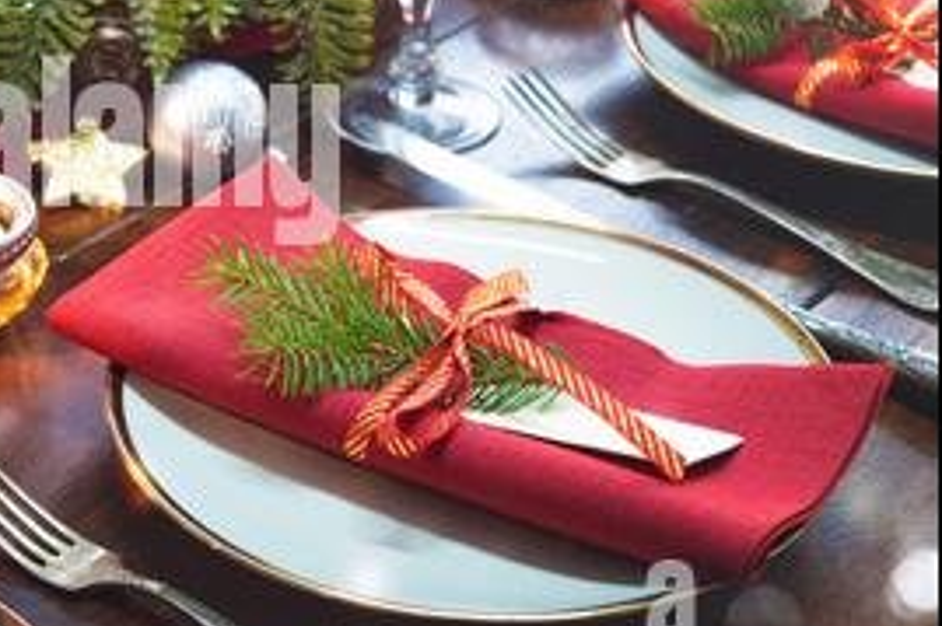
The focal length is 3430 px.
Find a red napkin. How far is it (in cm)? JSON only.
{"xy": [485, 456], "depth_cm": 97.9}
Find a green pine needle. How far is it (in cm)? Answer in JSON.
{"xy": [341, 330], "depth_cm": 103.3}
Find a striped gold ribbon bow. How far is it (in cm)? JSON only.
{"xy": [453, 372], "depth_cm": 101.0}
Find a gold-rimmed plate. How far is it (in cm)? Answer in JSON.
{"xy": [418, 526], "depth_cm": 98.2}
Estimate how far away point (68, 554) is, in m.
0.981
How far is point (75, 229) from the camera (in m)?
1.164
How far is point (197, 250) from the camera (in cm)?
107.5
